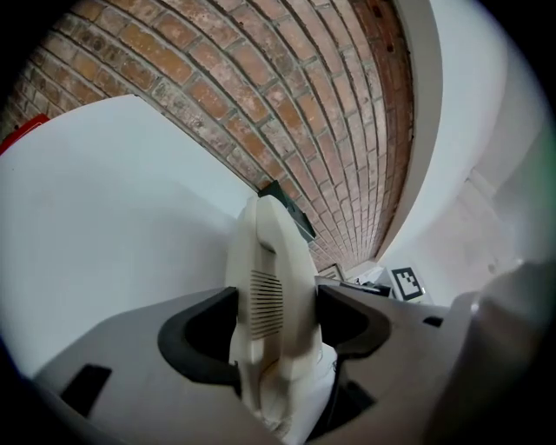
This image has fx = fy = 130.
distant one of the surface at (283, 136), the surface at (189, 127) = the surface at (283, 136)
distant one of the surface at (375, 122), the surface at (384, 288) = the surface at (375, 122)
the surface at (292, 133) ↔ the surface at (375, 122) distance = 31.2 cm
measured distance the surface at (384, 288) to the surface at (189, 127) = 49.3 cm
the surface at (240, 146) depth = 31.2 cm
